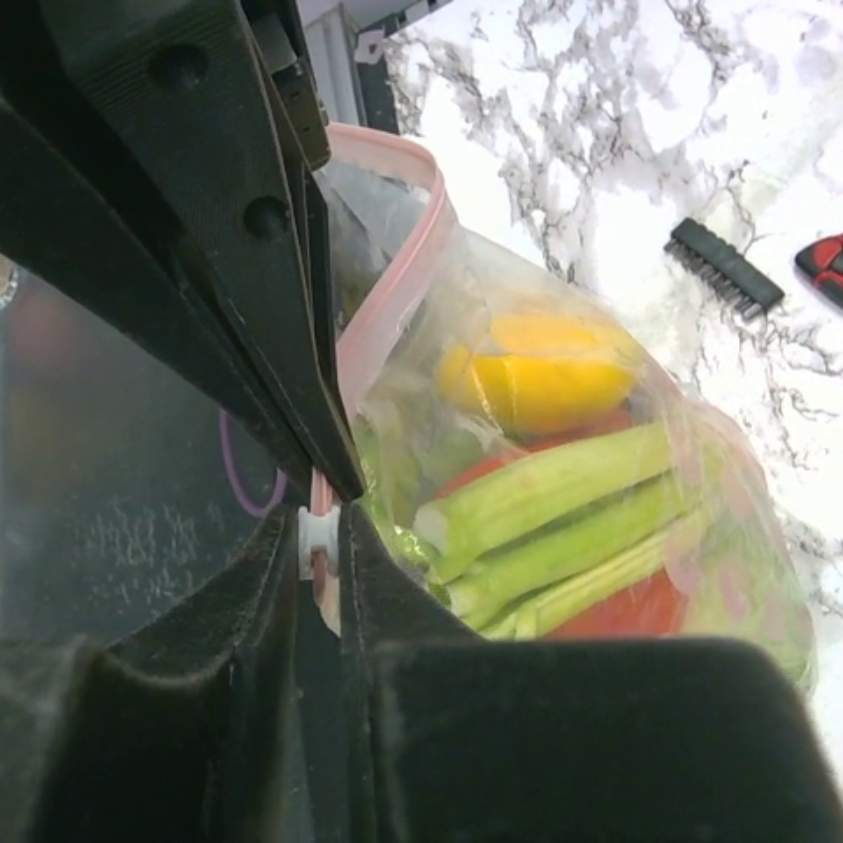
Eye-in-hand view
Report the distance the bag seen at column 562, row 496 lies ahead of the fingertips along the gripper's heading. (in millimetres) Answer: Roughly 42 millimetres
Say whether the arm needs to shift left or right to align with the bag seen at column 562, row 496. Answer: Right
